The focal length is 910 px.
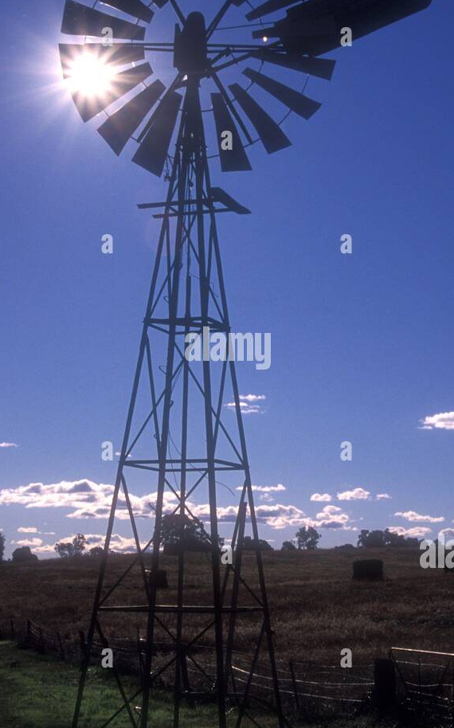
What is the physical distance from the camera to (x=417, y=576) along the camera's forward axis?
64400 mm

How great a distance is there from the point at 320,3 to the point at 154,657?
20.5m

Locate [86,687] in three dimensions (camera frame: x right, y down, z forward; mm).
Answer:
(-3937, 9069, 25183)

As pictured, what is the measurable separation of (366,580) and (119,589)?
17004 mm

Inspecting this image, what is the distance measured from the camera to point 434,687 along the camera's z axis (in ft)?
58.7

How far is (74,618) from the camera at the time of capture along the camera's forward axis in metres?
45.3

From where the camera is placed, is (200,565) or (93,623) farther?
(200,565)

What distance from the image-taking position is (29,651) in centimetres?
3326

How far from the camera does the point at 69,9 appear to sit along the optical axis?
16.1 metres

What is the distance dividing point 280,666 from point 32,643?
12347 millimetres

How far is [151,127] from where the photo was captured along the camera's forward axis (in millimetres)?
16781

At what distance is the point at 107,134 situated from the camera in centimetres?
1662

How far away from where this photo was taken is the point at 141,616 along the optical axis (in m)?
45.0

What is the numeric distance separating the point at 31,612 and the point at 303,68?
39959 mm

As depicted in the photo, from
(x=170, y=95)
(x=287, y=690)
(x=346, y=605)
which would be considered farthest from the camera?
(x=346, y=605)

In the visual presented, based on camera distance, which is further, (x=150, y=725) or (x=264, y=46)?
(x=150, y=725)

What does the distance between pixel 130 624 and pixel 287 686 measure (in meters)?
21.0

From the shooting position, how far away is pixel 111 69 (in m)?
16.4

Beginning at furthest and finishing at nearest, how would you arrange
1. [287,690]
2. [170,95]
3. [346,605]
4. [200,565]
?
[200,565]
[346,605]
[287,690]
[170,95]

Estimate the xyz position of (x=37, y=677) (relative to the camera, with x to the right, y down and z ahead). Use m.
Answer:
(-5.69, 9.43, 27.05)

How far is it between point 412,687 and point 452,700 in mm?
1629

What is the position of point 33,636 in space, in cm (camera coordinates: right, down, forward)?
(-736, 1040, 3433)

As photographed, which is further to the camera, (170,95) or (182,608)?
(170,95)
